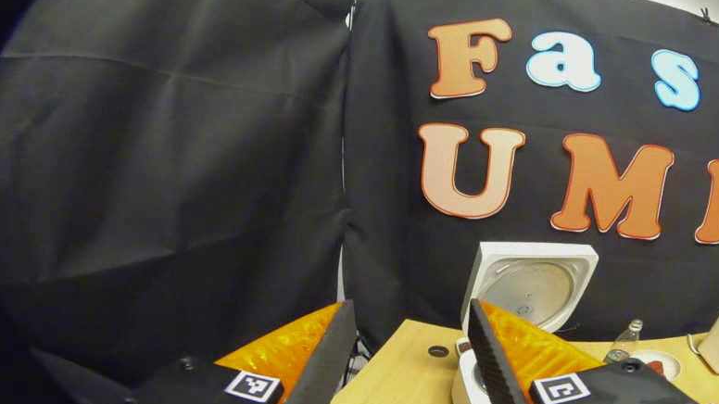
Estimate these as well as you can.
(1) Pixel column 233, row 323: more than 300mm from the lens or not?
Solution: yes
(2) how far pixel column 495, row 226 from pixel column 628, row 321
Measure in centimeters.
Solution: approximately 56.7cm
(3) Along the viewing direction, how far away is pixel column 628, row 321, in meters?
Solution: approximately 0.528m
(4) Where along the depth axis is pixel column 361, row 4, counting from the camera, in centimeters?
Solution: approximately 83.8cm
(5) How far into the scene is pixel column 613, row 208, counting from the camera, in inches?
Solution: approximately 21.9in
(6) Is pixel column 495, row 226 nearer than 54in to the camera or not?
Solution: yes
